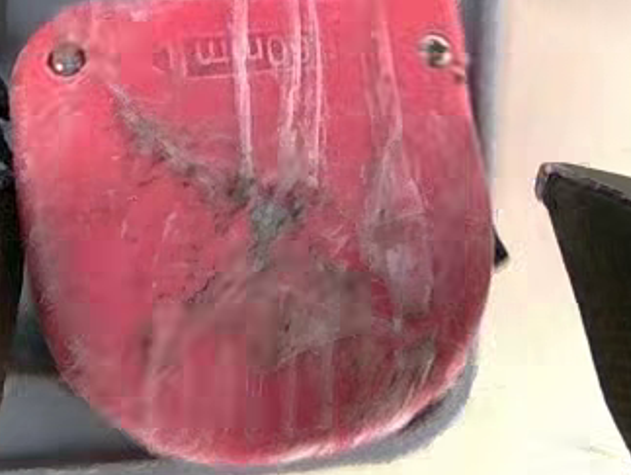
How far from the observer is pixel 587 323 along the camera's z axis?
10.4 cm

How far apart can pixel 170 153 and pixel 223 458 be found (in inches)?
1.36

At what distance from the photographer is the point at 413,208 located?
0.306ft

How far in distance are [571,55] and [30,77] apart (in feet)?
0.31

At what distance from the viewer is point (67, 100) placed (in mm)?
84

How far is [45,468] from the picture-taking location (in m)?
0.10

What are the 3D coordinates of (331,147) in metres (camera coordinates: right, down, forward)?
(0.002, -0.011, 0.091)

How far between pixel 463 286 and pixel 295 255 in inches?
0.81

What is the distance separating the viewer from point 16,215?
92 mm

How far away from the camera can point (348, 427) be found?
9.1 centimetres

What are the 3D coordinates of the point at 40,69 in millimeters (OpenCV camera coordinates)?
(-31, -19, 83)

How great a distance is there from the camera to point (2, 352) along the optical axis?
90 mm

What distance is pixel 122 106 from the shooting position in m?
0.09

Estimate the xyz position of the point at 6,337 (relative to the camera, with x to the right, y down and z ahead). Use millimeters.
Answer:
(-38, 12, 91)

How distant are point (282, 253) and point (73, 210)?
2.4 centimetres

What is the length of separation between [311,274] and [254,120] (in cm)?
1.9

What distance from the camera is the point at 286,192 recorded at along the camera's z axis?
8.9 cm

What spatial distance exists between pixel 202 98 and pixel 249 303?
0.02 m
